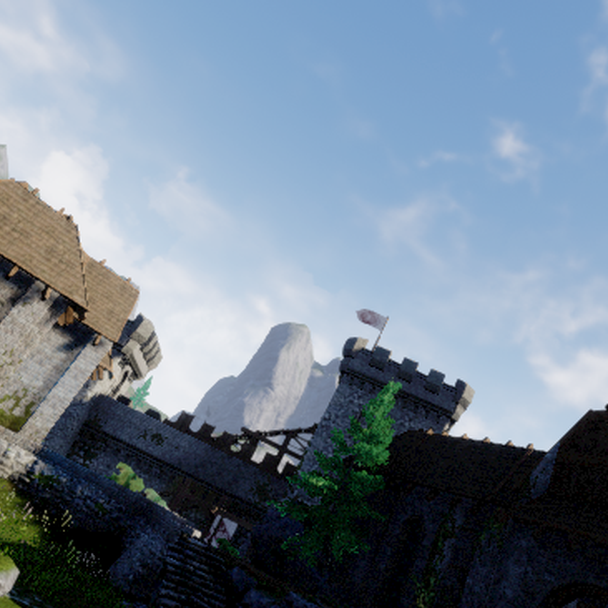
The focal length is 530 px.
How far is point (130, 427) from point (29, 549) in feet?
94.6

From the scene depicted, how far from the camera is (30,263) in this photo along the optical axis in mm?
22787

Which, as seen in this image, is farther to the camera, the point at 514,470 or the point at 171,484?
the point at 171,484

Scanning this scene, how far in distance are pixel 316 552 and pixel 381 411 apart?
652 centimetres

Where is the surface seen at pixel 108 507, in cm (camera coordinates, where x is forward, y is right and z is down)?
(2190, -729, 791)

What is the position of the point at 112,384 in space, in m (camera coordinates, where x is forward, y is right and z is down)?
(49.48, -16.16, 7.14)

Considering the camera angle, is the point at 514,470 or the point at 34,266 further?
the point at 34,266

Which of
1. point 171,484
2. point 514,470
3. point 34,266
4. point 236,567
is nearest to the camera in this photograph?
point 236,567

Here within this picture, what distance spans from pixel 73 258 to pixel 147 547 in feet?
40.9

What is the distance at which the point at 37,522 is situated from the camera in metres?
21.4

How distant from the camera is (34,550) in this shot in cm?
1818

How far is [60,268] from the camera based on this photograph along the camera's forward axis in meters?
23.8

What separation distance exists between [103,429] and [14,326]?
26.1 metres

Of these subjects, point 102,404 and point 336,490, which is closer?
point 336,490

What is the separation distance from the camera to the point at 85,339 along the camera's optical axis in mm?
26911

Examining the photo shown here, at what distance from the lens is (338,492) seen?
78.8 ft

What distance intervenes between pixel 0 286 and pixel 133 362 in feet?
96.0

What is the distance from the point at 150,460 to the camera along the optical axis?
45.3m

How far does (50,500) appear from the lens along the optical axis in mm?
22381

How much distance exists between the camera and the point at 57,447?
43834mm

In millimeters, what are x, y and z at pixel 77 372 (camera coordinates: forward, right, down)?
(26420, -10128, 3240)

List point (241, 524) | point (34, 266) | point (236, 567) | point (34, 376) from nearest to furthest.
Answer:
point (236, 567) → point (34, 266) → point (34, 376) → point (241, 524)

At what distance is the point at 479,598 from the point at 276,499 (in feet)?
88.6
